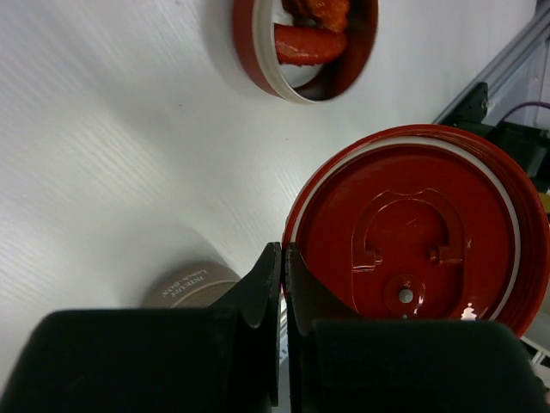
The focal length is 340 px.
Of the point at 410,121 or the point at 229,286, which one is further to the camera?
the point at 410,121

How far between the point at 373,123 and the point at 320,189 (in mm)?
296

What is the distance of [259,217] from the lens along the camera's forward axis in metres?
0.357

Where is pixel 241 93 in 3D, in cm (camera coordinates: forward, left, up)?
(28.4, 3.2, 9.6)

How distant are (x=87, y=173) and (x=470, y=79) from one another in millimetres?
538

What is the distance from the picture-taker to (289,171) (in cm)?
35.7

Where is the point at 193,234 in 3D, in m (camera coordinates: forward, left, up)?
(0.315, 0.080, -0.026)

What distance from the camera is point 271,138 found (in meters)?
0.323

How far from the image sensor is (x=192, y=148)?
277 mm

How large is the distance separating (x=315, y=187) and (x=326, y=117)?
0.233 m

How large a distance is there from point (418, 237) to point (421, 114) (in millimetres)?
372

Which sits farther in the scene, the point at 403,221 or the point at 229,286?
the point at 229,286

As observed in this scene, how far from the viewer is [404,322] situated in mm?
34

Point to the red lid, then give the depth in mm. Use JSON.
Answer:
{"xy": [412, 232], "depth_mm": 150}

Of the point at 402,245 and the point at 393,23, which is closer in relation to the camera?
the point at 402,245

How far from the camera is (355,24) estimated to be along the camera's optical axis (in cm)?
28.4

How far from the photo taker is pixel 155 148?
259 millimetres

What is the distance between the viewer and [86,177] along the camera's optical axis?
0.237 meters
